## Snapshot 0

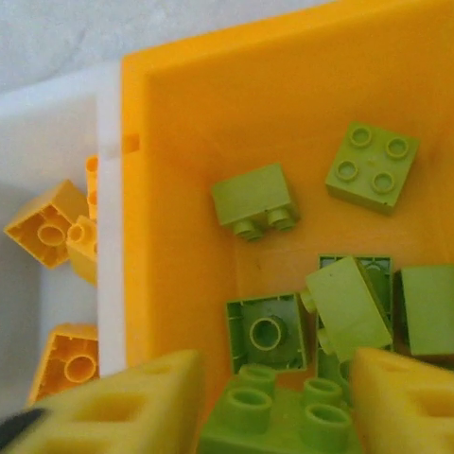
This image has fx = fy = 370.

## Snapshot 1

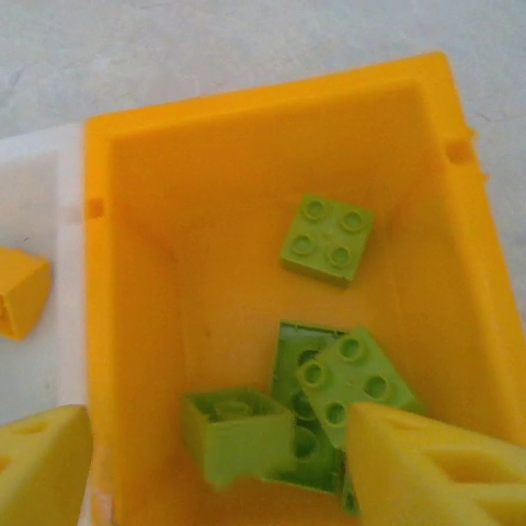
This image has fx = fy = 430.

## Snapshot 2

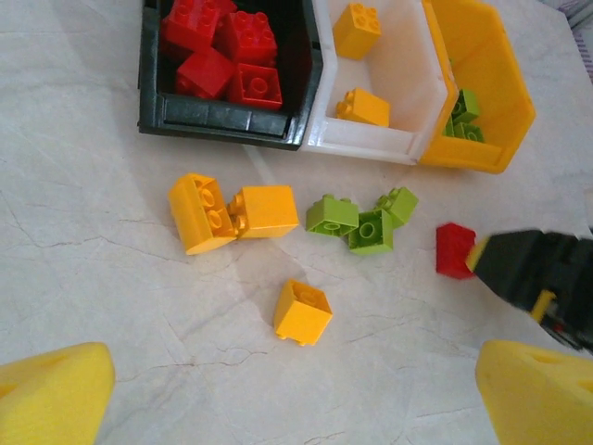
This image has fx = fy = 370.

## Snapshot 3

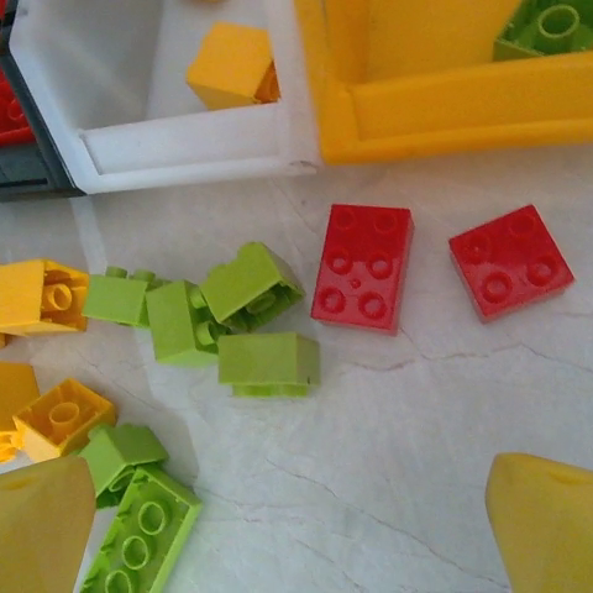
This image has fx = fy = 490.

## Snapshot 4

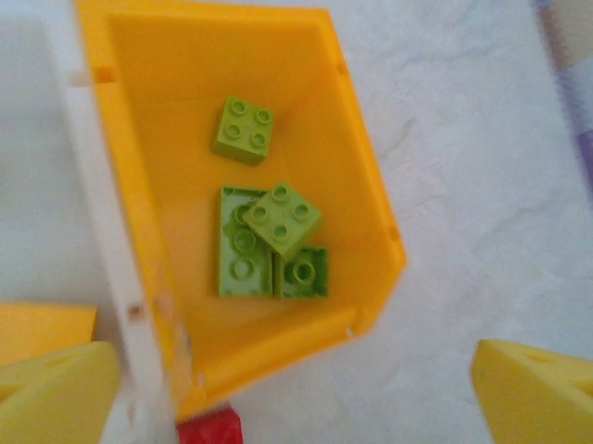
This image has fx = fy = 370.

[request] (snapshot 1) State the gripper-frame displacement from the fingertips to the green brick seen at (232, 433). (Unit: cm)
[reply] 0.5cm right, 3.7cm down and 3.2cm forward
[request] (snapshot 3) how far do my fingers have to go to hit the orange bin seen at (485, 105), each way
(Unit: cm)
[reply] 6.7cm right, 5.9cm up and 10.8cm forward
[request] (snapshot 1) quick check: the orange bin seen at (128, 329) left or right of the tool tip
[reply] left
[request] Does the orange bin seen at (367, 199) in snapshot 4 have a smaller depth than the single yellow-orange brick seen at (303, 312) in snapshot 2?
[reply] yes
